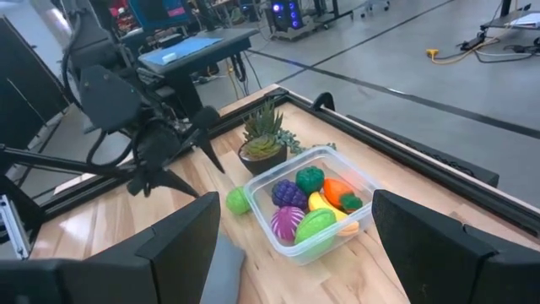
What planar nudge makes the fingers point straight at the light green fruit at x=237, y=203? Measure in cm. 7.1 cm to the left and 19.8 cm down, then it's aligned.
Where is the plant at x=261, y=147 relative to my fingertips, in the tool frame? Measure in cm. Measured from the fingertips in the gripper's frame, the plant at x=261, y=147 lies 2.9 cm to the left, 11.8 cm down and 40.2 cm forward.
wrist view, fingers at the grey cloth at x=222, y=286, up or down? Down, as the camera sees it.
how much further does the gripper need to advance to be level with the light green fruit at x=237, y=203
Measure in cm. Close to 32.9 cm.
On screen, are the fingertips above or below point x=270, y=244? The fingertips appear above point x=270, y=244 in the photo.
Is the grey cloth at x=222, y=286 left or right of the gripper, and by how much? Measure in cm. Maybe 7.5 cm to the left.
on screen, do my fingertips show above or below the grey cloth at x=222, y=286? The fingertips appear above the grey cloth at x=222, y=286 in the image.
